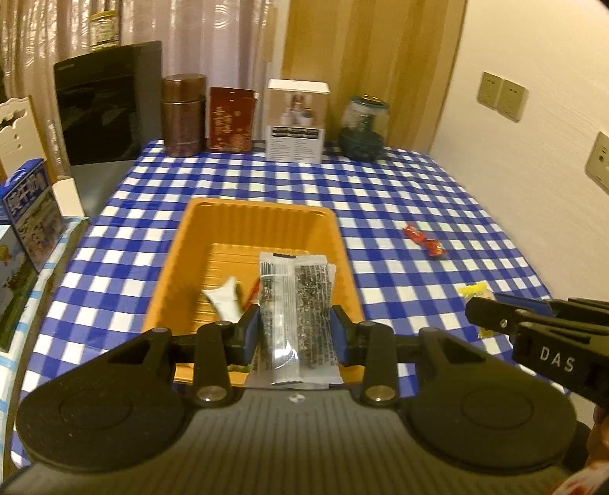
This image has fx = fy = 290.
1. Does the camera see the orange tray located at [262, 213] at a greater distance than the seed packet located at [296, 306]?
Yes.
2. Which is farther from the spot the photo was taken from, pixel [157, 22] or pixel [482, 183]?
Pixel [157, 22].
3. From this vantage point, how far off is pixel [512, 286]?
43.7 centimeters.
4. Work out how far the seed packet located at [296, 306] is from the orange tray located at [262, 213].
28.2 centimeters.
5. nearer the camera? pixel [351, 435] or pixel [130, 23]
Pixel [351, 435].
6. From this vantage point, how far off is pixel [271, 111]?
58.5 centimeters.
